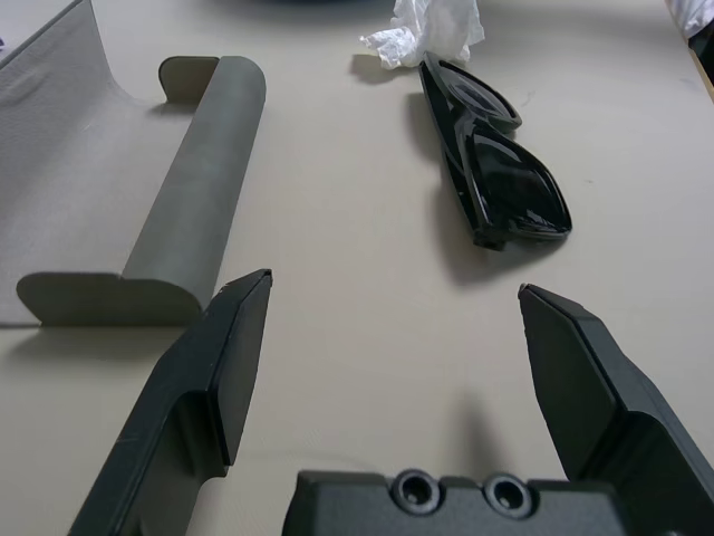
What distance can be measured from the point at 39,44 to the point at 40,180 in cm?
5.6

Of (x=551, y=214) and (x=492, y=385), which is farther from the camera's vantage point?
(x=551, y=214)

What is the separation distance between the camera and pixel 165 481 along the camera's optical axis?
0.228 feet

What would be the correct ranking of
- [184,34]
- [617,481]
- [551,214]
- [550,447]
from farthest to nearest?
[184,34]
[551,214]
[550,447]
[617,481]

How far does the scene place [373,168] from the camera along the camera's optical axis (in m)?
0.22

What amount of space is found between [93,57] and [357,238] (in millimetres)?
169

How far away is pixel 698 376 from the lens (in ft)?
0.49

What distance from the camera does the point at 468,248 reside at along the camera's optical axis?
0.19m

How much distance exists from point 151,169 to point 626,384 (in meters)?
0.22

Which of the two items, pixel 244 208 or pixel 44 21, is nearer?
pixel 244 208

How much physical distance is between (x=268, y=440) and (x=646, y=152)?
241 mm

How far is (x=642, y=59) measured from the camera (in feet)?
1.01

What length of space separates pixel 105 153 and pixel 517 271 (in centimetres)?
20.7

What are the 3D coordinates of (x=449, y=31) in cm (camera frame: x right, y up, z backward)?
(6.1, 15.6, -28.6)

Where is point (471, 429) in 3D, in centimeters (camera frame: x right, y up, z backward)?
(3.6, -5.0, -13.6)

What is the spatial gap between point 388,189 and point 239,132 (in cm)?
7.6

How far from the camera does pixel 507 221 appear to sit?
0.17 m

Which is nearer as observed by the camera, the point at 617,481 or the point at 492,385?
the point at 617,481

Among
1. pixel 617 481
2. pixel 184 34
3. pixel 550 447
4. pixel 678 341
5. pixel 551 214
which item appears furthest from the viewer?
pixel 184 34

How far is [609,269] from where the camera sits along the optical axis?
180 millimetres

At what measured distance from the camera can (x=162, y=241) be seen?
147 millimetres

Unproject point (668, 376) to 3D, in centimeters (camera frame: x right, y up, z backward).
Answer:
(10.7, -3.7, -14.9)

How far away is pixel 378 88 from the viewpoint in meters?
0.27
